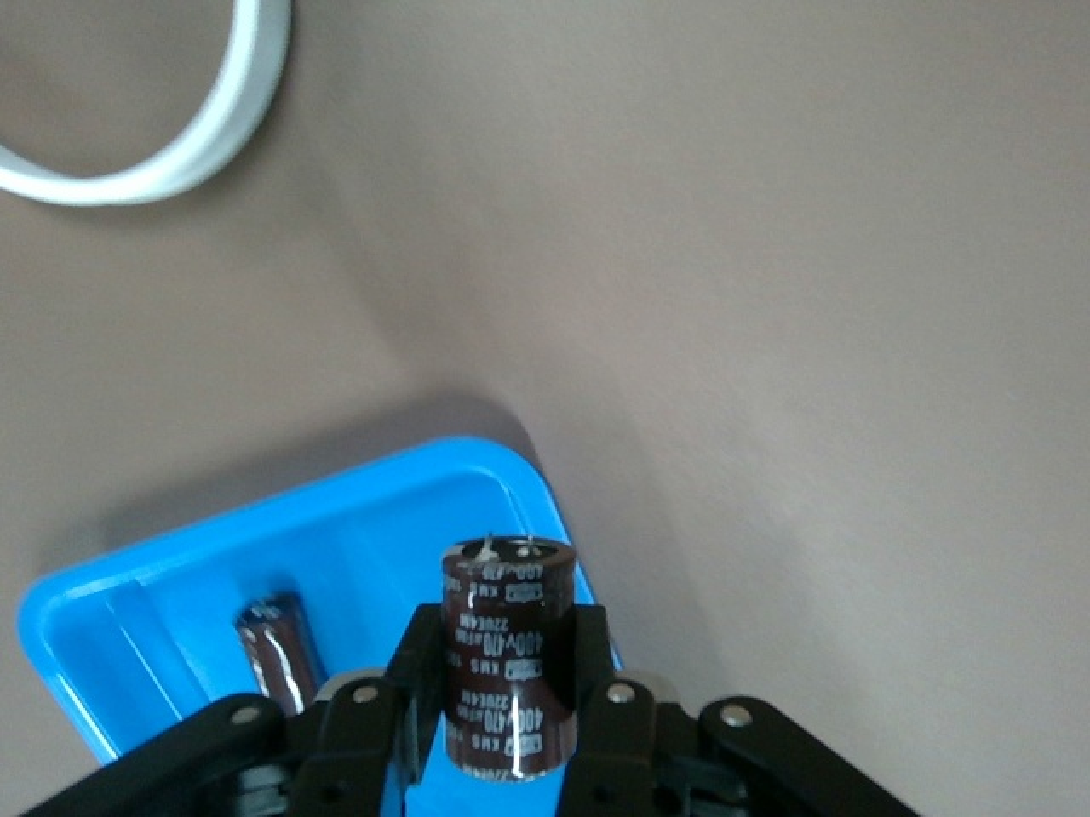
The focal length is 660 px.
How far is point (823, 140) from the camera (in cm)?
25.3
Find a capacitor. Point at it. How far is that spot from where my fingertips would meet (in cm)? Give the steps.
Where the fingertips would meet: pixel (509, 665), depth ≈ 16.4 cm
Capacitor: pixel (508, 654), depth ≈ 13.3 cm
Ahead = object depth - fingertip depth = 13.3 - 16.4 = -3.1 cm
Right of the fingertips ≈ 0.2 cm
Down from the fingertips ≈ -1.4 cm
Total distance = sqrt(ahead^2 + right^2 + down^2) = sqrt((-3.1)^2 + 0.2^2 + (-1.4)^2) = 3.4 cm
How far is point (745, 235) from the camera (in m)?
0.265
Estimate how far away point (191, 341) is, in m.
0.290
